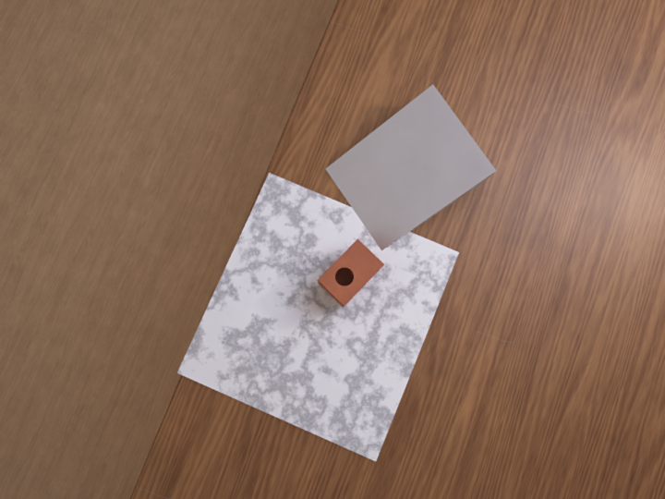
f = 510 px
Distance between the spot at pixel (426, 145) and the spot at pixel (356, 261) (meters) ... 0.186 m
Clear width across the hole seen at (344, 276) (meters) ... 0.024 m
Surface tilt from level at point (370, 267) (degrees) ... 0 deg
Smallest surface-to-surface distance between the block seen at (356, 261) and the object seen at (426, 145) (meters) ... 0.020 m
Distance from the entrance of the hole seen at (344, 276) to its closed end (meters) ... 0.032 m
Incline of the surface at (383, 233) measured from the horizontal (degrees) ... 21 deg
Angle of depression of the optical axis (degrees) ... 82 deg
